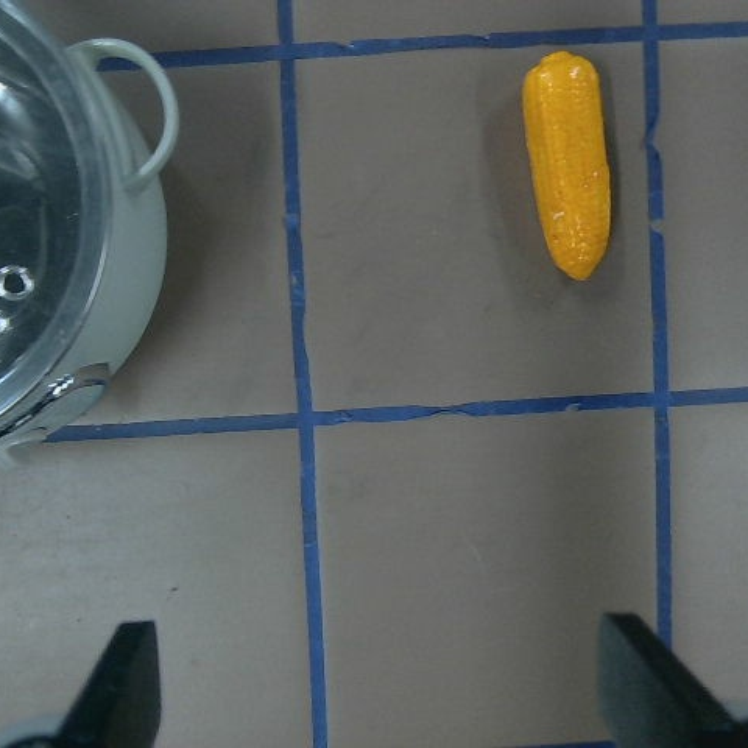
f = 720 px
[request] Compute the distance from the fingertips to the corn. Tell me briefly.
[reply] 36.6 centimeters, roughly.
